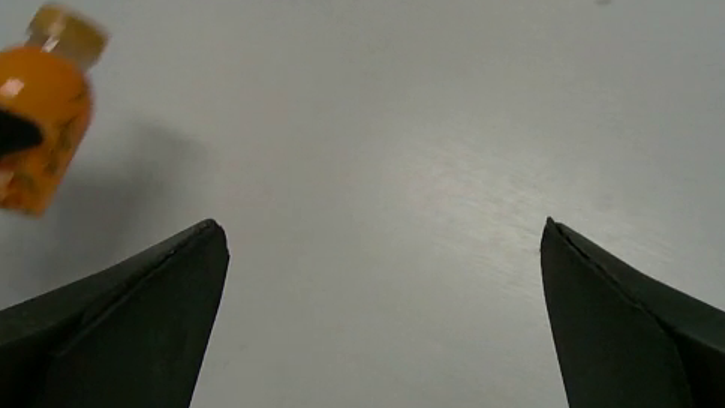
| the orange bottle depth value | 30 cm |
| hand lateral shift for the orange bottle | left by 19 cm |
